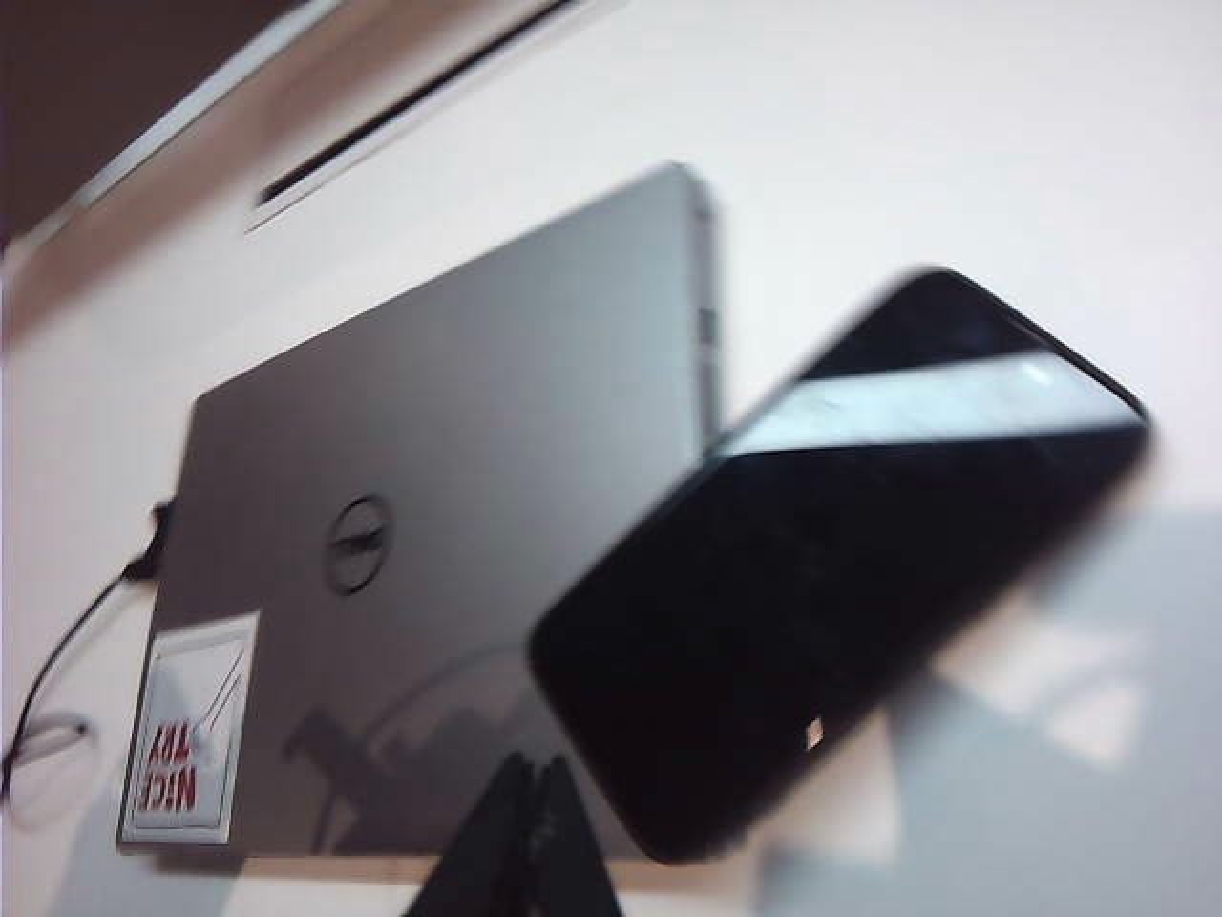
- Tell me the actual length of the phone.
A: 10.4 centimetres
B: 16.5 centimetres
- B
